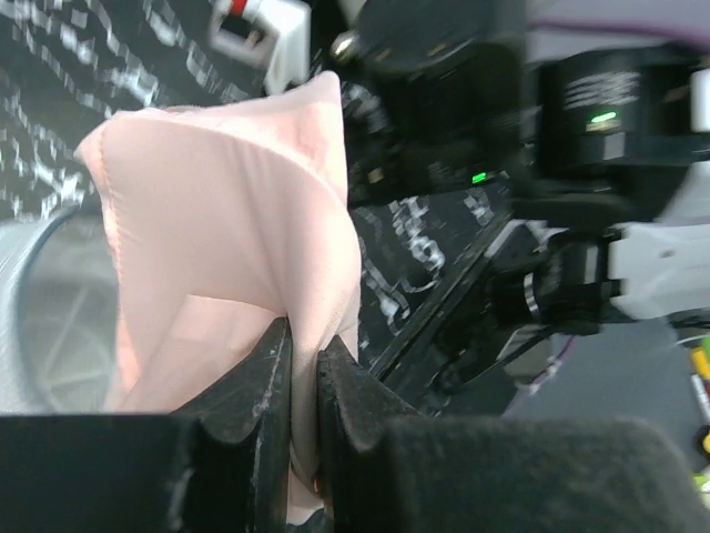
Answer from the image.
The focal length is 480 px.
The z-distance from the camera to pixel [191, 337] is 13.7 centimeters.
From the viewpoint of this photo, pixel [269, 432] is 7.1 centimeters away.
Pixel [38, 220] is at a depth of 31.4 centimeters.
